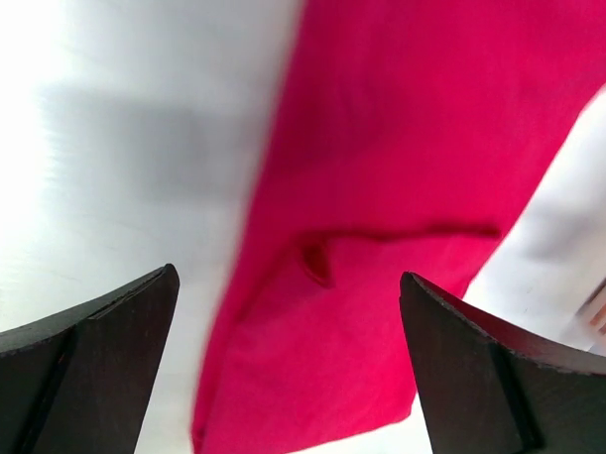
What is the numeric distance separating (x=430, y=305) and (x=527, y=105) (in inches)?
7.56

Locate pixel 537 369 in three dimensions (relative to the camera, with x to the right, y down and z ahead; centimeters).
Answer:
(3.8, 2.3, 6.2)

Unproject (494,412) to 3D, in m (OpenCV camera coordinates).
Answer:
(0.038, 0.036, 0.075)

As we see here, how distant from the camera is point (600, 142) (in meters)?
0.300

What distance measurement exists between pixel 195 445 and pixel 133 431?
213 millimetres

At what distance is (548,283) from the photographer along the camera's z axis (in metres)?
0.399

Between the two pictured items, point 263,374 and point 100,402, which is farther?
point 263,374

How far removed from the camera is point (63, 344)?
8.0 centimetres

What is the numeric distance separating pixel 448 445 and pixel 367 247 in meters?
0.155

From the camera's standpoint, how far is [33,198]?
161 mm

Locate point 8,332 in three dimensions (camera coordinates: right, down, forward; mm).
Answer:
(-65, 23, 84)

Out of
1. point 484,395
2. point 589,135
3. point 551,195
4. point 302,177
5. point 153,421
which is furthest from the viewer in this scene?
point 551,195

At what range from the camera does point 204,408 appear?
0.278 meters

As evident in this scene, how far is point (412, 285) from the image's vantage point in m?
0.134

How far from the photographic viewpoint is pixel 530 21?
0.209 metres

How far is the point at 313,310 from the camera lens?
10.32 inches

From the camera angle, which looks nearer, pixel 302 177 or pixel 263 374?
pixel 302 177

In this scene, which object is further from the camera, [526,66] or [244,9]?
[526,66]

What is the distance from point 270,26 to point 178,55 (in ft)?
0.131

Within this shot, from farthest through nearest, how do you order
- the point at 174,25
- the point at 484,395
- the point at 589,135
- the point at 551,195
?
1. the point at 551,195
2. the point at 589,135
3. the point at 174,25
4. the point at 484,395

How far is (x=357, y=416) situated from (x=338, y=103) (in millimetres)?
295

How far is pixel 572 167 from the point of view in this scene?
304mm

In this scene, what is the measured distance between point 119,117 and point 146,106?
1.2 centimetres
